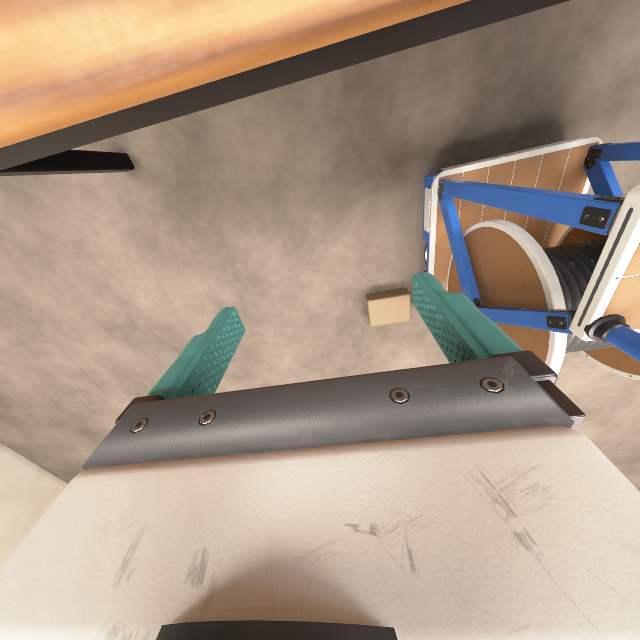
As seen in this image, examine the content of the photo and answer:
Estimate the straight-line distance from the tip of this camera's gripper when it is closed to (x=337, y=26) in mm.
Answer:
271

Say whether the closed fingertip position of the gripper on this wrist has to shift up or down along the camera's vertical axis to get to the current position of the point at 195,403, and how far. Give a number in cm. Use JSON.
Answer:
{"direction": "down", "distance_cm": 3.4}

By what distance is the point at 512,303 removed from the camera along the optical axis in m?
0.65

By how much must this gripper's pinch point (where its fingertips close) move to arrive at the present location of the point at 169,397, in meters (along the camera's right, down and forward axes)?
(-0.061, 0.040, -0.059)

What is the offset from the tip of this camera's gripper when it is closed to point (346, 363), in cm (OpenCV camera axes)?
(17.4, 29.8, 142.8)

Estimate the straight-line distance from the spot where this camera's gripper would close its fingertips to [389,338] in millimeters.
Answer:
1379

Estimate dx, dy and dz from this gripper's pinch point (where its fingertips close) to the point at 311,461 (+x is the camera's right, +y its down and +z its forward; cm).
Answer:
(-0.3, 3.8, -10.4)

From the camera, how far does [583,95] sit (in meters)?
0.85

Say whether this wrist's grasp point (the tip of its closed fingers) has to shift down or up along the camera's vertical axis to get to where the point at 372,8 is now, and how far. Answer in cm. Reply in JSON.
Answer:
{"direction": "up", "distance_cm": 26.8}

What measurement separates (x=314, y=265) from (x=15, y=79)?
1.02 meters

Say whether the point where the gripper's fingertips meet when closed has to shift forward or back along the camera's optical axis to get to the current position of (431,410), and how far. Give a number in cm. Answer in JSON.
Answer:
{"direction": "back", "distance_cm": 10.0}

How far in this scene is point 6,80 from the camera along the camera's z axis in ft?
0.79

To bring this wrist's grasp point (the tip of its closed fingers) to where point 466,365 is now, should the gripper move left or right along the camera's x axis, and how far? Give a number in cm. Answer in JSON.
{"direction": "right", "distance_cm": 3.6}

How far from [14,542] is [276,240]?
3.75 m

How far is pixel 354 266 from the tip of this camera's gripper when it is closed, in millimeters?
1111

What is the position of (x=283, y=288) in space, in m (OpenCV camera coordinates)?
(-0.198, -0.171, 1.295)

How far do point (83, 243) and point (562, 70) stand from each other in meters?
2.10

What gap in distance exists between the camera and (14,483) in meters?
2.28

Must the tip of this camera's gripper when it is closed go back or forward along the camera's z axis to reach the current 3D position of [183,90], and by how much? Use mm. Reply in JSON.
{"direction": "forward", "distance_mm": 115}

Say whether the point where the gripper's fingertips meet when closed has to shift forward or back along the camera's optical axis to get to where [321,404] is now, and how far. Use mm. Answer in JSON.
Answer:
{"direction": "back", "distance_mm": 92}
